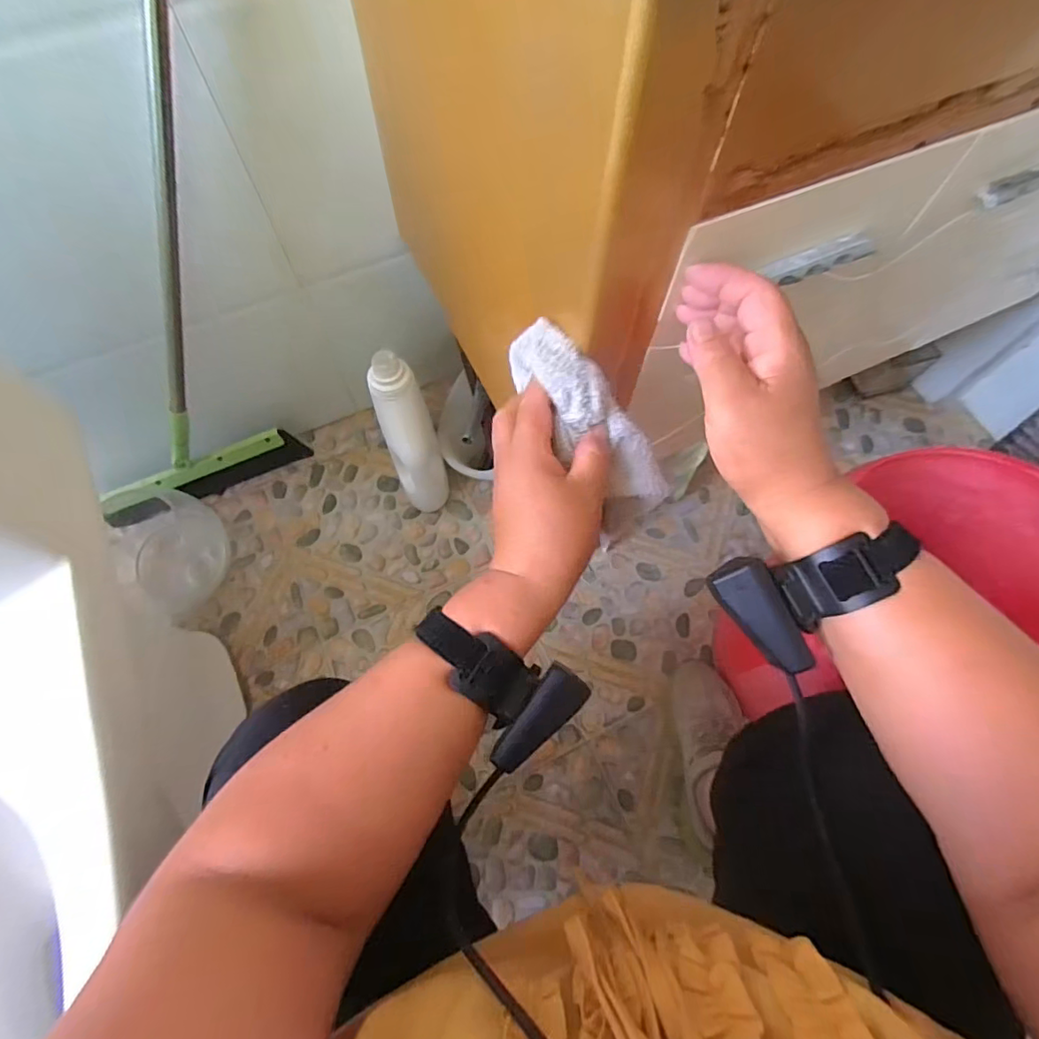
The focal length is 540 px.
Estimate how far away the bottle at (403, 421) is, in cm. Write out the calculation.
Edges: (379, 350), (437, 511)
Physical size ≈ 25.2 cm
Size in pixels = √((437 − 379)² + (511 − 350)²) = 171 px
Distance = focal length × physical size / size in pixels = 540 × 25.2 / 171 = 79.6 cm
